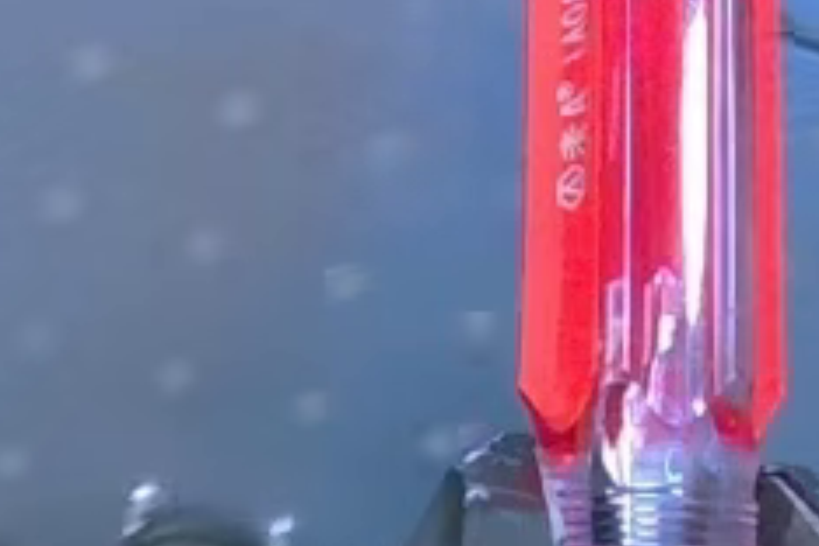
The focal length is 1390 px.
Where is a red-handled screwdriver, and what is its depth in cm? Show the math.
Pixel: (645, 180)
Edges: (523, 316), (782, 316)
Apparent span = 782 − 523 = 259 px
Physical span ≈ 2.2 cm
Distance = focal length × physical span ÷ apparent span = 1390 × 2.2 ÷ 259 = 11.8 cm
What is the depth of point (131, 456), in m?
0.25
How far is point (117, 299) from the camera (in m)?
0.24
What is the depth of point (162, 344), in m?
0.25
